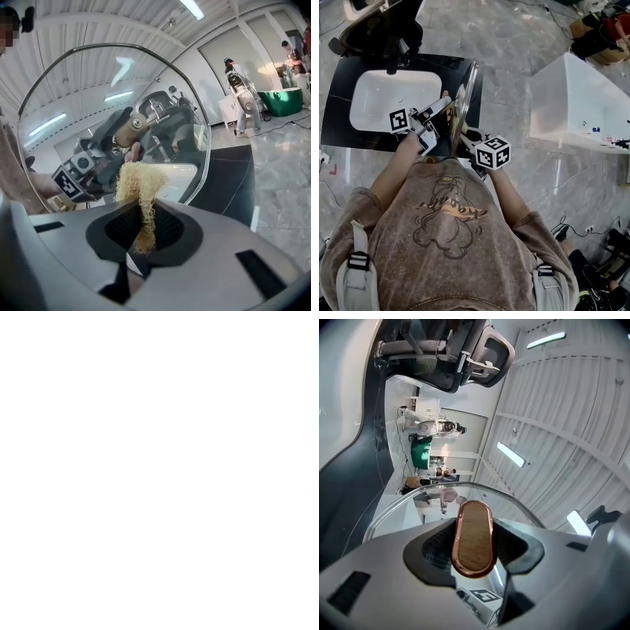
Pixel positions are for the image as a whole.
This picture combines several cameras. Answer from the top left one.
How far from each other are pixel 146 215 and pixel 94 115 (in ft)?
16.167

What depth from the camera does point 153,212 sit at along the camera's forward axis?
9.1 cm

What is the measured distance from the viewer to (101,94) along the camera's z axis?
2.518 meters

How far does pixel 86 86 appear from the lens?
176.1 cm

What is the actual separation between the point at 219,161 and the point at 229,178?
92mm

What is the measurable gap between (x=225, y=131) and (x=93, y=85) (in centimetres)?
387.2

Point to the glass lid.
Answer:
[65,97]

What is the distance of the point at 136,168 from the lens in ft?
0.351

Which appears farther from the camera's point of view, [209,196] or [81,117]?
[81,117]

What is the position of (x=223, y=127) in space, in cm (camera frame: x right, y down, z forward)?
(204.9, -83.3, 237.1)

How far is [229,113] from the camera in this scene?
1991 millimetres

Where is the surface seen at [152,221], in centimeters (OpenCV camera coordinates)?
(-0.3, 7.5, 9.1)

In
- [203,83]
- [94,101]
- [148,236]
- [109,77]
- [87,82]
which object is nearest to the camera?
[148,236]

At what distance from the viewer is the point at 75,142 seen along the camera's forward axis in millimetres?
3254

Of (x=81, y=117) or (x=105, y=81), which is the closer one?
(x=105, y=81)

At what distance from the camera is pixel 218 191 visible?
0.742ft

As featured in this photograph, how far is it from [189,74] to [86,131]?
15.517 feet

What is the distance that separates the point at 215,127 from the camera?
106.86 inches
